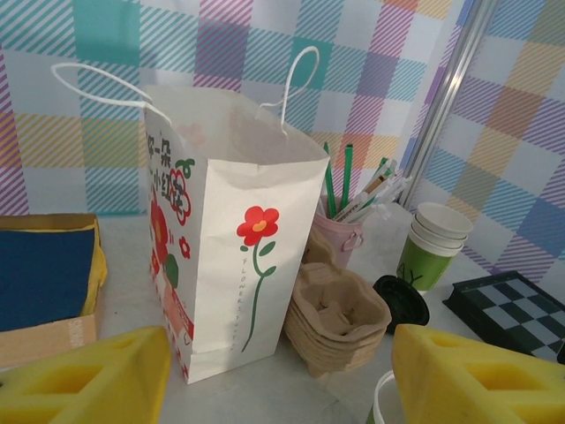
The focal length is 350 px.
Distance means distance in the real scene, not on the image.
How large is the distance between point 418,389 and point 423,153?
35.83 inches

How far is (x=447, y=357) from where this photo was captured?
0.07 metres

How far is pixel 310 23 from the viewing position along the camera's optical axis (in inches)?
24.74

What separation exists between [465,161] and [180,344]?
761mm

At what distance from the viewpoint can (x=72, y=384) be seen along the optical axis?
0.234ft

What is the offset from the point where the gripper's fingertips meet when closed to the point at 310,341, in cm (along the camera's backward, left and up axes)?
(-27.9, -3.4, -10.3)

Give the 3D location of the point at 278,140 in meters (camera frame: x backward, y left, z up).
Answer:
(-0.370, -0.001, 0.078)

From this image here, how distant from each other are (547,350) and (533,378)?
0.56 metres

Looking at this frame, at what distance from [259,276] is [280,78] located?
452 millimetres

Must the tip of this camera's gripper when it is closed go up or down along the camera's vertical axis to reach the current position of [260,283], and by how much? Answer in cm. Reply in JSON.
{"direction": "down", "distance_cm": 3.4}

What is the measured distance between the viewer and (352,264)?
640 mm

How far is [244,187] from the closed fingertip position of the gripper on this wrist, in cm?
19.2

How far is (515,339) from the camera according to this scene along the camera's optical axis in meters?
0.49

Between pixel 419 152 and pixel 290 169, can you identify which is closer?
pixel 290 169

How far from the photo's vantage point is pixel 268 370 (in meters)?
0.41

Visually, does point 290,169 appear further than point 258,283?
No

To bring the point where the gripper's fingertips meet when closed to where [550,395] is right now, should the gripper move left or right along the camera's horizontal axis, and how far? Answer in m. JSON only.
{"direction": "right", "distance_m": 0.045}

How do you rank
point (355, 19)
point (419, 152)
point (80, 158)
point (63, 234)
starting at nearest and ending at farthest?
point (63, 234)
point (80, 158)
point (355, 19)
point (419, 152)

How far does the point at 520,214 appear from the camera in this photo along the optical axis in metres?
0.72

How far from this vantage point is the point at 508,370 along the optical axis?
0.225 feet

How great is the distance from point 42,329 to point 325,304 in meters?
0.31

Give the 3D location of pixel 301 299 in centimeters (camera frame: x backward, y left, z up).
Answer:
(-39.2, -2.7, -9.8)

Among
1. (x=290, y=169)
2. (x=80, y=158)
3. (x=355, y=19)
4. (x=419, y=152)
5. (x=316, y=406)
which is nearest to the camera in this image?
(x=290, y=169)

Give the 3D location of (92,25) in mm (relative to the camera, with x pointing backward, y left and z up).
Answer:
(-496, 268, 272)

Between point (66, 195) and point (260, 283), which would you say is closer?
point (260, 283)

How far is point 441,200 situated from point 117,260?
30.03 inches

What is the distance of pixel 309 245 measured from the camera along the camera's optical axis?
0.50m
